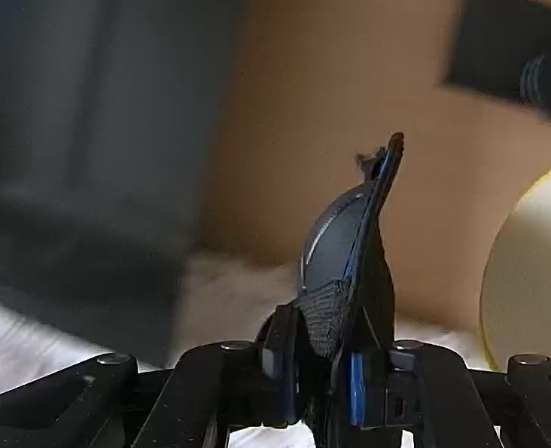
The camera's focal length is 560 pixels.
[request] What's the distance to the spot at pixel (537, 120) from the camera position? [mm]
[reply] 417
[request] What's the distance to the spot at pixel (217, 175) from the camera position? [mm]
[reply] 473
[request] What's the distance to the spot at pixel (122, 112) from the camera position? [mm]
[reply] 347
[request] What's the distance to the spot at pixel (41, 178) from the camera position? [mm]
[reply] 367
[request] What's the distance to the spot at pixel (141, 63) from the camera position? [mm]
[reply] 339
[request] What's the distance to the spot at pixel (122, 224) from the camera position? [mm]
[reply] 363
